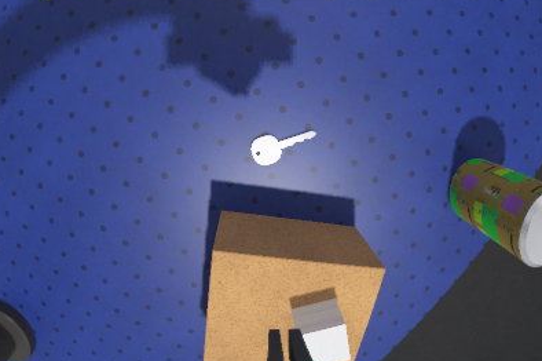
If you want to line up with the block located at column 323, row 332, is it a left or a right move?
right
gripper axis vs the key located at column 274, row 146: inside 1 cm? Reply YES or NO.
NO.
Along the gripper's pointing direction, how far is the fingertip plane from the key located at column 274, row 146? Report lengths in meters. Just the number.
0.213
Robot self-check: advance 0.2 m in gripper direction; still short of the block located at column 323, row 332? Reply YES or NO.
NO.
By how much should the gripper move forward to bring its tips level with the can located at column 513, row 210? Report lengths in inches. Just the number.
4.5
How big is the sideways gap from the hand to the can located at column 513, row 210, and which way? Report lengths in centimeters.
18.9 right
